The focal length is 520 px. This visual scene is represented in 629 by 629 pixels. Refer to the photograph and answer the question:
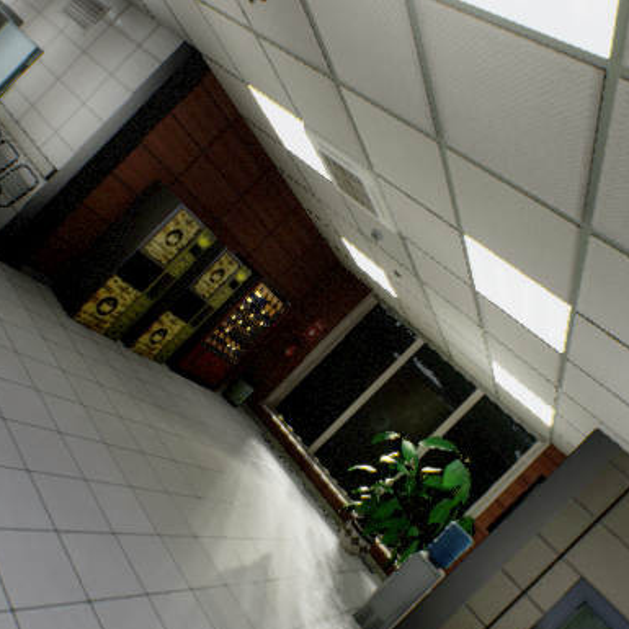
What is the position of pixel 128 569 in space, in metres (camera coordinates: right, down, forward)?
(-1.22, 1.68, 3.32)

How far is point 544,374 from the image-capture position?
5.19 meters

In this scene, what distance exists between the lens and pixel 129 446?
479cm

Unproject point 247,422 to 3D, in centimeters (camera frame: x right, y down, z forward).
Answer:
(-118, 194, 916)

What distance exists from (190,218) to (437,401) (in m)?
5.00

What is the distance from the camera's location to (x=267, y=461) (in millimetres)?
8077

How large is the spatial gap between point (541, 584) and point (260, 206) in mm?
6187

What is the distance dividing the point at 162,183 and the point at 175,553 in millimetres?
4461

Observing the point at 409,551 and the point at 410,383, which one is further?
the point at 410,383

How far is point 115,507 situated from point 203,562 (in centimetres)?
88

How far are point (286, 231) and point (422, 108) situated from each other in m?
5.94

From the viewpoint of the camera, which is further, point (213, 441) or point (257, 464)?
point (257, 464)

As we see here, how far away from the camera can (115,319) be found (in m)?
6.71

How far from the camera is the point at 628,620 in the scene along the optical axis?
447cm

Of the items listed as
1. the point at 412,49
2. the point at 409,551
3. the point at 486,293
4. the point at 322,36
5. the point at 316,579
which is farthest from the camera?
the point at 409,551

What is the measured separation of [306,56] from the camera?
3811mm

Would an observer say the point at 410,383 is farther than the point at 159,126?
Yes

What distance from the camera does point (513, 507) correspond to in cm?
560

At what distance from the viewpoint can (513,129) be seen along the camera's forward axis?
8.25ft

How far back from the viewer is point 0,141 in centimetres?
702

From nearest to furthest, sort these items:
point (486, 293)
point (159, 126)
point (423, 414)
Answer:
point (486, 293) < point (159, 126) < point (423, 414)

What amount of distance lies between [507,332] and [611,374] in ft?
4.37

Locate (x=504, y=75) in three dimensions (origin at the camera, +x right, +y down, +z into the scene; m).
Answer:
(0.80, -1.00, 2.28)
